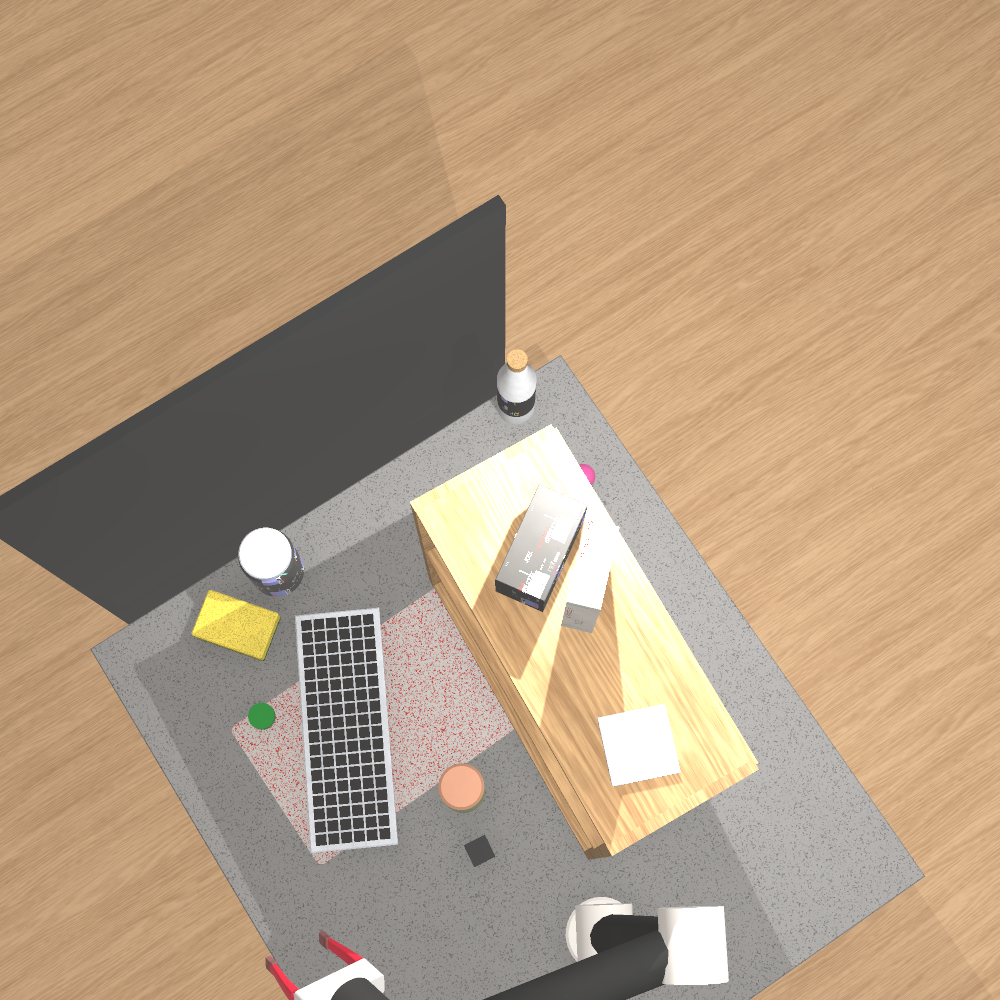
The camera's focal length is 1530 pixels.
Please give distance of the box at (540,548) from the tile at (638,745).
=> 0.26 m.
Tell me how far it is between the block at (479,851) and the sponge at (236,625).
=> 0.50 m.
Camera distance of the box at (540,548)?
=> 1.78 m.
Work out how far the sponge at (236,625) is from the camera's viewpoint.
=> 2.33 m.
How much distance lies between the spot at pixel (265,976) and the spot at pixel (258,548), point to point?
=> 1.08 m.
Is the camera more than 1.3 m away from the tile at (638,745)? True or false?
=> True.
How much more remote from the camera is the spot at pixel (989,442) than the spot at pixel (444,659)?
=> 0.82 m.
Which is farther out, the block at (479,851) or the spot at pixel (265,976)?
=> The spot at pixel (265,976).
